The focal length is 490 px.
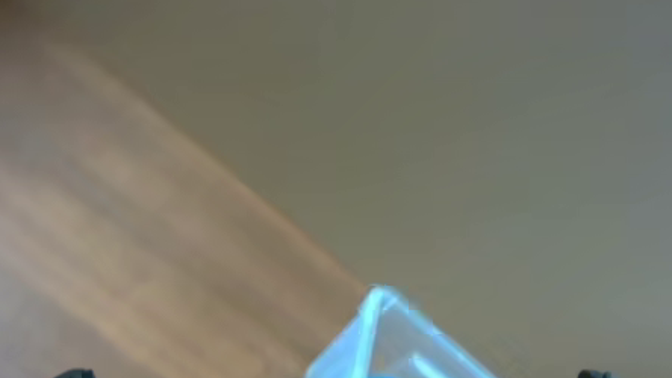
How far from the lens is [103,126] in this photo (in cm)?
64.3

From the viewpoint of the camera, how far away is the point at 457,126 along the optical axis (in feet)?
2.230

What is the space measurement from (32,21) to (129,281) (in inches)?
17.46

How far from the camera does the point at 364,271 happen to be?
2.611 ft

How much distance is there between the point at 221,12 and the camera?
684 mm

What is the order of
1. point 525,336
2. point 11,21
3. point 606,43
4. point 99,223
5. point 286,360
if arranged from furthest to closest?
point 525,336 > point 11,21 > point 606,43 > point 286,360 > point 99,223

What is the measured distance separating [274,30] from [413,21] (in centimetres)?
18.7

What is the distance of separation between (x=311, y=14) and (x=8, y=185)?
409mm

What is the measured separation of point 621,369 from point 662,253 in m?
0.221

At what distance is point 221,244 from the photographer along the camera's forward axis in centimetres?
63.4

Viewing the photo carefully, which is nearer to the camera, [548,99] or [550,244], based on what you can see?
[548,99]

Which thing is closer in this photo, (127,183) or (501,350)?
(127,183)

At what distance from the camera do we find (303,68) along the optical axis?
0.692 m

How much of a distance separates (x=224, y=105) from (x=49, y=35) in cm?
26.0

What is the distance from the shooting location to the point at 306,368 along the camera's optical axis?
575mm

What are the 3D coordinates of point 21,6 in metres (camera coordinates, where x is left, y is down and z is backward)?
(0.445, -0.258, -0.708)

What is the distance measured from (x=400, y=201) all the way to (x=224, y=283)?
292 mm

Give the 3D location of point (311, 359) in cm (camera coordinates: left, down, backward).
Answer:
(3.0, 20.9, -59.2)

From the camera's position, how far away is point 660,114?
24.42 inches

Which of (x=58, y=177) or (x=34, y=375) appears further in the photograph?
(x=58, y=177)

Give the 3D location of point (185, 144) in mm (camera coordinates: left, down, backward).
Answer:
(225, -66, -743)

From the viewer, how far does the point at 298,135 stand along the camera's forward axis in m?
0.730

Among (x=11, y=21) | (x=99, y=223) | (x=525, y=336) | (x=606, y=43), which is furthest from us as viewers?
(x=525, y=336)
